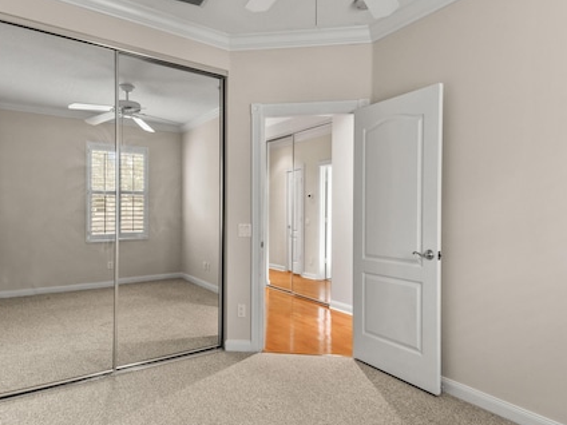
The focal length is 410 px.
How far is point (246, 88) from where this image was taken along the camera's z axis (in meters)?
3.53

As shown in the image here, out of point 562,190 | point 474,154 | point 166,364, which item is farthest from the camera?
point 166,364

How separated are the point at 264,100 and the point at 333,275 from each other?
246 centimetres

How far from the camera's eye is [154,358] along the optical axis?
3.24 metres

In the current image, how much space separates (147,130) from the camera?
10.3 ft

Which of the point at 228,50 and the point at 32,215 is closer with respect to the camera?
the point at 32,215

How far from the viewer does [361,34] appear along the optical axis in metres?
3.29

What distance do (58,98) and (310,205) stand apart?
3.33 m

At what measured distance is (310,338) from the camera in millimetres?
3892

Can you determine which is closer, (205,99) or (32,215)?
(32,215)

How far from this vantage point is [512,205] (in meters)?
2.35

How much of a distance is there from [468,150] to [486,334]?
3.88 feet

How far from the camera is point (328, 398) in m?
2.61

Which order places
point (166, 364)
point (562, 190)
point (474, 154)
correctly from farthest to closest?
point (166, 364) > point (474, 154) > point (562, 190)

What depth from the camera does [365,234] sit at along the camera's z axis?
3.19m

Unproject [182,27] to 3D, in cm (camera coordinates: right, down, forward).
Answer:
(-80, -147, 328)

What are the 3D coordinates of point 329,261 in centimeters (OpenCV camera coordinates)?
(64, 67, 552)

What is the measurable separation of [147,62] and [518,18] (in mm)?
2572

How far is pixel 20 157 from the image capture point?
2744 mm

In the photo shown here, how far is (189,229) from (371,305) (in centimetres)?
161

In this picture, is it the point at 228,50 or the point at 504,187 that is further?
the point at 228,50

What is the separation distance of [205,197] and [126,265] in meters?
0.83

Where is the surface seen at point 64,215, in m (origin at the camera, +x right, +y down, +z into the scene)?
(-1.52, 0.02, 2.90)
